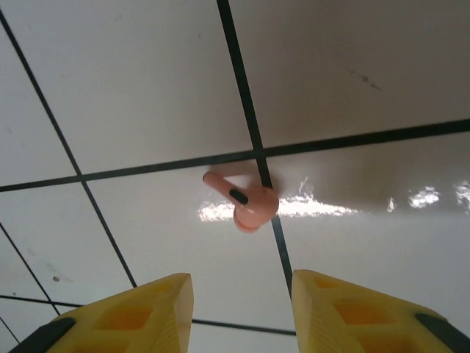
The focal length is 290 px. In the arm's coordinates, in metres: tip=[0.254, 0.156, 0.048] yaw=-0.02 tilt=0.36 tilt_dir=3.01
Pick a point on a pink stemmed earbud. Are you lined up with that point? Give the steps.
Pink stemmed earbud: pixel (257, 202)
Where the gripper would land: (270, 225)
Offset right in the picture ≈ -0.002 m
Offset up in the picture ≈ 0.017 m
Picture right, in the arm's axes = (cos(yaw), sin(yaw)) = (cos(-0.02), sin(-0.02)) = (1.000, -0.020)
Picture up, in the arm's axes = (-sin(yaw), cos(yaw)) = (0.020, 1.000)
Move = offset right × picture right + offset up × picture up = -0.002 × (1.000, -0.020) + 0.017 × (0.020, 1.000) = (-0.002, 0.017) m
Goal = tip + move = (0.254, 0.156) + (-0.002, 0.017) = (0.252, 0.173) m
Length of the move = √((-0.002)² + 0.017²) = 0.017 m
Lined up (within 0.02 m)? 0.017 < 0.02, so yes
